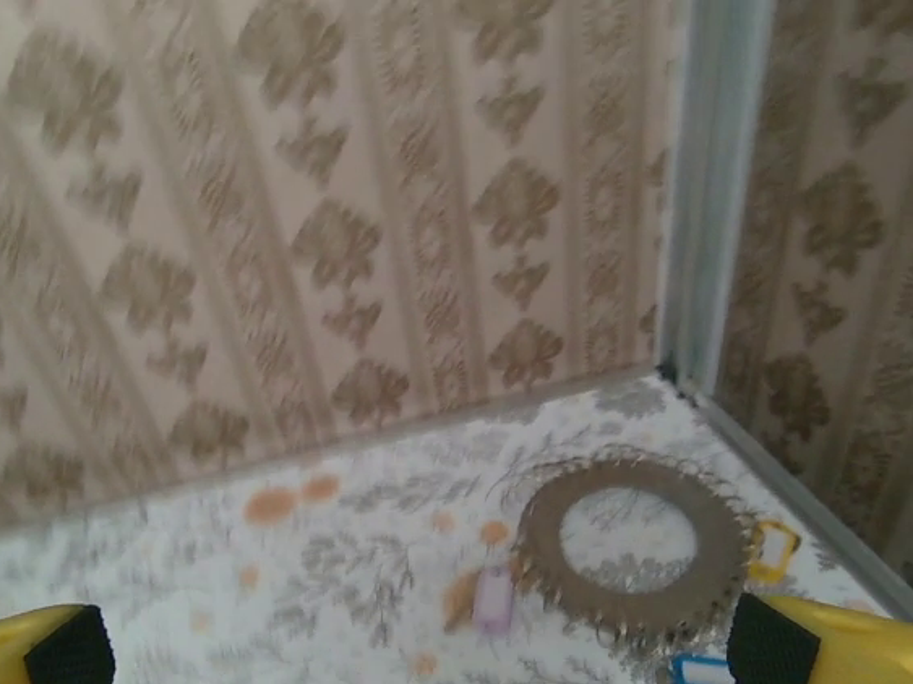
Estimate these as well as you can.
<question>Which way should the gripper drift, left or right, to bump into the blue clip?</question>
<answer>right</answer>
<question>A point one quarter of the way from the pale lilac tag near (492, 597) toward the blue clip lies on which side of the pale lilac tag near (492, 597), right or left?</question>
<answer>right</answer>
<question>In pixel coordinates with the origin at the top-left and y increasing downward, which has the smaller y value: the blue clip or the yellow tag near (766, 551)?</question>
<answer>the yellow tag</answer>
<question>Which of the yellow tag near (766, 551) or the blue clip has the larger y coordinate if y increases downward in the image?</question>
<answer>the blue clip</answer>
